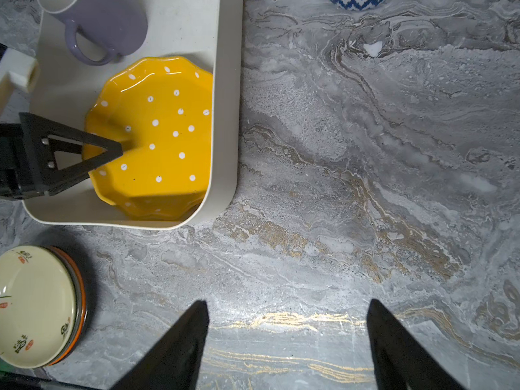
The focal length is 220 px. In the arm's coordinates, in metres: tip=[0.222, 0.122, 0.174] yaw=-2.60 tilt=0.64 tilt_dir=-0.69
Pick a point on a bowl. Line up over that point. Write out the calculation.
Bowl: at (28, 293)
Going straight down, the gripper lands at: (318, 252)
Error right in the picture ≈ -0.419 m
Error up in the picture ≈ -0.063 m
Picture right, in the arm's axes = (cos(yaw), sin(yaw)) = (cos(-2.60), sin(-2.60)) = (-0.857, -0.516)
Picture up, in the arm's axes = (-sin(yaw), cos(yaw)) = (0.516, -0.857)
Move = error right × picture right + error up × picture up = -0.419 × (-0.857, -0.516) + (-0.063) × (0.516, -0.857) = (0.327, 0.270) m
New position = tip + move = (0.222, 0.122) + (0.327, 0.270) = (0.549, 0.392) m
Distance to move = √(0.327² + 0.270²) = 0.424 m
Already lined up (within 0.02 m)? 0.424 ≥ 0.02, so no
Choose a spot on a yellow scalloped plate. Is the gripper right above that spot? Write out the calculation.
Yellow scalloped plate: at (151, 111)
Going straight down, the gripper lands at: (318, 252)
Error right in the picture ≈ -0.224 m
Error up in the picture ≈ 0.175 m
Picture right, in the arm's axes = (cos(yaw), sin(yaw)) = (cos(-2.60), sin(-2.60)) = (-0.857, -0.516)
Picture up, in the arm's axes = (-sin(yaw), cos(yaw)) = (0.516, -0.857)
Move = error right × picture right + error up × picture up = -0.224 × (-0.857, -0.516) + 0.175 × (0.516, -0.857) = (0.282, -0.034) m
New position = tip + move = (0.222, 0.122) + (0.282, -0.034) = (0.504, 0.088) m
Distance to move = √(0.282² + (-0.034)²) = 0.284 m
Lined up (within 0.02 m)? 0.284 ≥ 0.02, so no
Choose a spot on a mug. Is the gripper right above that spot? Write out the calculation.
Mug: at (107, 17)
Going straight down, the gripper lands at: (318, 252)
Error right in the picture ≈ -0.255 m
Error up in the picture ≈ 0.277 m
Picture right, in the arm's axes = (cos(yaw), sin(yaw)) = (cos(-2.60), sin(-2.60)) = (-0.857, -0.516)
Picture up, in the arm's axes = (-sin(yaw), cos(yaw)) = (0.516, -0.857)
Move = error right × picture right + error up × picture up = -0.255 × (-0.857, -0.516) + 0.277 × (0.516, -0.857) = (0.361, -0.106) m
New position = tip + move = (0.222, 0.122) + (0.361, -0.106) = (0.583, 0.016) m
Distance to move = √(0.361² + (-0.106)²) = 0.376 m
Lined up (within 0.02 m)? 0.376 ≥ 0.02, so no
